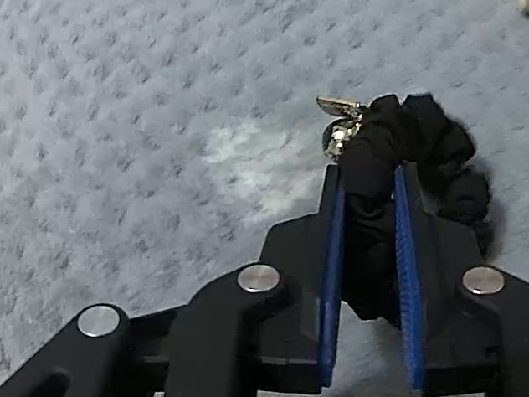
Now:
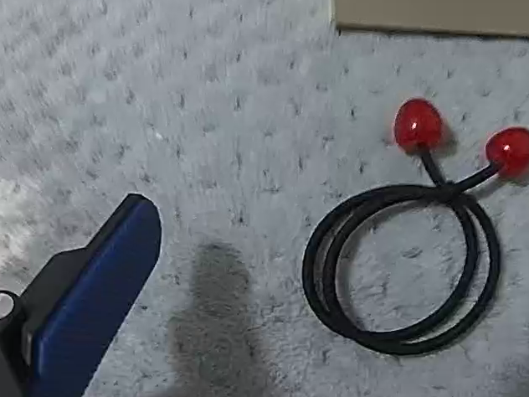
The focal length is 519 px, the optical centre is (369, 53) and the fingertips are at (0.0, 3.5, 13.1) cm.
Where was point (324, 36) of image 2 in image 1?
[518, 19]
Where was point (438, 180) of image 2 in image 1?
out of view
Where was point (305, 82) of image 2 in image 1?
[516, 51]
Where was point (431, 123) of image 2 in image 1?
out of view
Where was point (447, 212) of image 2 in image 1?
out of view
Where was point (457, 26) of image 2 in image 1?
out of view
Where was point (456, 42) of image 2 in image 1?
out of view
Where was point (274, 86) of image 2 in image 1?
[496, 54]
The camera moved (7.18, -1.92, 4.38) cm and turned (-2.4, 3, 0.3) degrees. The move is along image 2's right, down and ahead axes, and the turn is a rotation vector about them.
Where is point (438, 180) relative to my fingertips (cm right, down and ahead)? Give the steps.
Match in image 1: out of view, so can't triangulate
Estimated depth ~ 14.6 cm
Right of the camera = (x - centre x) * depth / focal length = (438 - 369) * 14.6 / 519 = 1.9 cm
Down from the camera = (y - centre y) * depth / focal length = (180 - 53) * 14.6 / 519 = 3.6 cm
From the fingertips = (right, down, depth) - fingertips = (1.9, 3.6, 14.6) - (0.0, 3.5, 13.1) = (1.9, 0.1, 1.5) cm
If I closed now, would that point be between the fingertips? maybe
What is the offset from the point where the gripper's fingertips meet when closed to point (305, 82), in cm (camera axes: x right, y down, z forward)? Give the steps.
Match in image 1: (516, 51)
Lens distortion: small
Without the rotation = (516, 51) rotated by (2.4, -3, -0.3) degrees = (487, 29)
Shift in x = 487 - 305 = 182 px
Pixels from centre = 487 - 369 = 118 px
Depth = (focal length * move right - pixels from centre * move ahead) / shift = (519 * 7.18 - 118 * 4.38) / 182 = (3726.42 - 516.84) / 182 = 3209.58 / 182 = 17.6 cm
Right of the camera = (x - centre x) * depth / focal length = (305 - 369) * 17.6 / 519 = -2.2 cm
Down from the camera = (y - centre y) * depth / focal length = (82 - 53) * 17.6 / 519 = 1.0 cm
From the fingertips = (right, down, depth) - fingertips = (-2.2, 1.0, 17.6) - (0.0, 3.5, 13.1) = (-2.2, -2.5, 4.5) cm
If I closed now, would that point be between the fingertips? no
